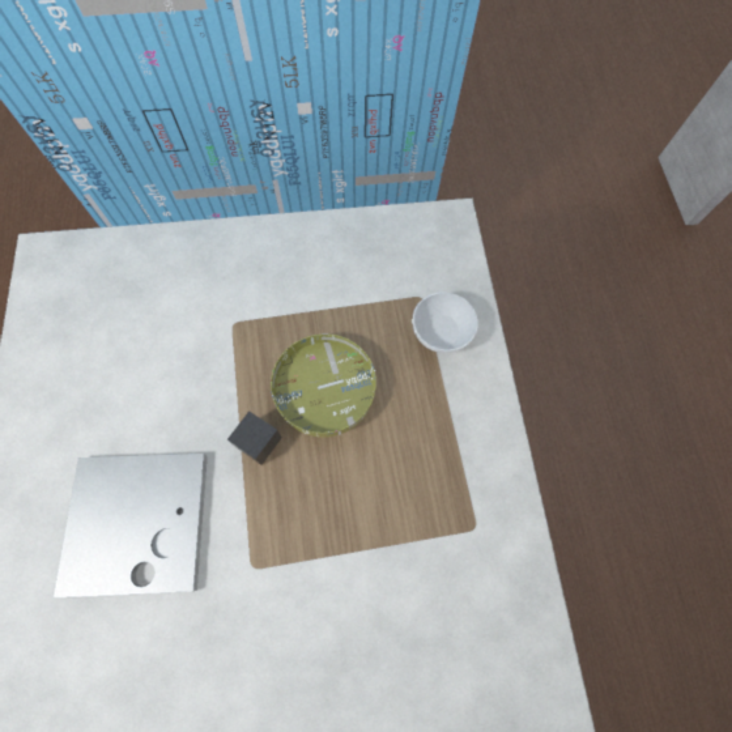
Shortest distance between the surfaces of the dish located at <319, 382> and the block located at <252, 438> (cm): 1.8 centimeters
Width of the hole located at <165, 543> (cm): 3.5 centimeters
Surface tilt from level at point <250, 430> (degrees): 0°
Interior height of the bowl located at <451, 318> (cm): 3.1 centimeters
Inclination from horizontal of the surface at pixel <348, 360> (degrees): 0°
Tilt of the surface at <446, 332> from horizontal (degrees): 0°
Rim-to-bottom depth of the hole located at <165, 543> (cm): 0.8 centimeters
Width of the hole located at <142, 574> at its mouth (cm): 2.9 centimeters
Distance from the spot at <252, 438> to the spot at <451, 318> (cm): 33.1 centimeters
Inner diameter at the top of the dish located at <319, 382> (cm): 13.8 centimeters
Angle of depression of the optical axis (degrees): 69°
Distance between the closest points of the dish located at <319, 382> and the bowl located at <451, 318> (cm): 7.5 centimeters
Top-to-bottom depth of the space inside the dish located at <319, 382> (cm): 2.4 centimeters
